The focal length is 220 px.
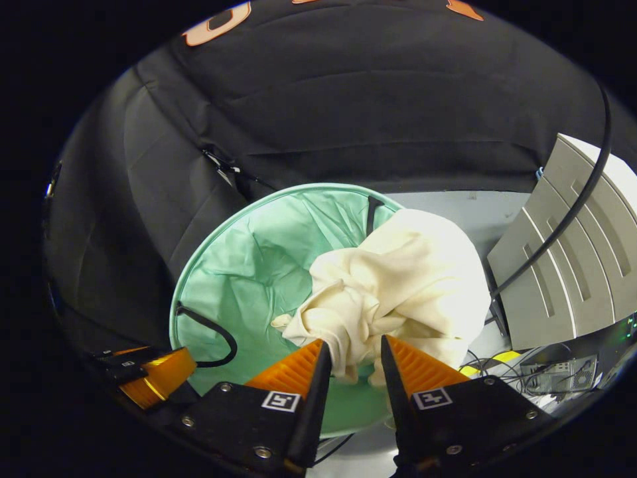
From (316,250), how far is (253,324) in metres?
0.21

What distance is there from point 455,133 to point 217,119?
972mm

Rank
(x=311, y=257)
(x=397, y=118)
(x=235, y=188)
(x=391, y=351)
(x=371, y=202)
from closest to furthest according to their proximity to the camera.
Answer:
1. (x=391, y=351)
2. (x=371, y=202)
3. (x=311, y=257)
4. (x=397, y=118)
5. (x=235, y=188)

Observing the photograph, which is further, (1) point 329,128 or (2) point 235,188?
(2) point 235,188

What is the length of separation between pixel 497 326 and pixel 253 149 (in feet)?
4.01

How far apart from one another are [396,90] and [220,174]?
79.2cm

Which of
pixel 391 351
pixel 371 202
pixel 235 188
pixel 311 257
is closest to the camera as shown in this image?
pixel 391 351

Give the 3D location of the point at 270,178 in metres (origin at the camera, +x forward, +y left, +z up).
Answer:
(0.952, 0.234, 0.319)

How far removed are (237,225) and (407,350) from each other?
1.062 feet

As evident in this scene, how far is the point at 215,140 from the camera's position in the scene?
773 millimetres

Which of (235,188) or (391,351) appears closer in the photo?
(391,351)

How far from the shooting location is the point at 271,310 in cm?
42.8

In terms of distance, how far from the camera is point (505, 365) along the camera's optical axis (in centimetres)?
36.5

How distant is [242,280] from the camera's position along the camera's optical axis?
37.6 cm

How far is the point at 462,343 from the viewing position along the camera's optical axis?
0.389ft

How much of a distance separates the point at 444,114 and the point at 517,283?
2.332ft

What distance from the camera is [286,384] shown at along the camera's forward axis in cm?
8.3

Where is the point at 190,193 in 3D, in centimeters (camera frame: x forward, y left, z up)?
(69.2, 50.1, 19.6)

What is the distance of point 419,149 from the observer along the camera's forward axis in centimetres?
71.0

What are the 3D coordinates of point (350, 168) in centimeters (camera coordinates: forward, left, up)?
(84.8, -12.8, 34.1)

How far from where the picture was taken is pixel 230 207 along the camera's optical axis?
34.00 inches

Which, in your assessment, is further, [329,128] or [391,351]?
[329,128]

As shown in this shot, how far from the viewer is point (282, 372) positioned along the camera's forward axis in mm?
94
